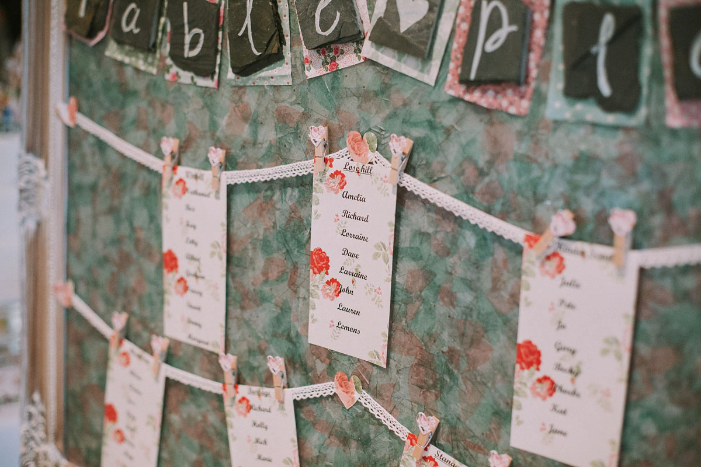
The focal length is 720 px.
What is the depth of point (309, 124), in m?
0.522
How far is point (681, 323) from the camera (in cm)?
40.8
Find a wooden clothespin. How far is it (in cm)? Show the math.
Pixel: (621, 233)
Opposite edges: (619, 269), (623, 209)
Size in pixels = √((623 − 619)² + (269 − 209)²) = 60 px
True size ≈ 3.4 cm
Depth = focal length × true size ÷ size in pixels = 720 × 3.4 ÷ 60 = 40.8 cm
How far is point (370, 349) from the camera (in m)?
0.508
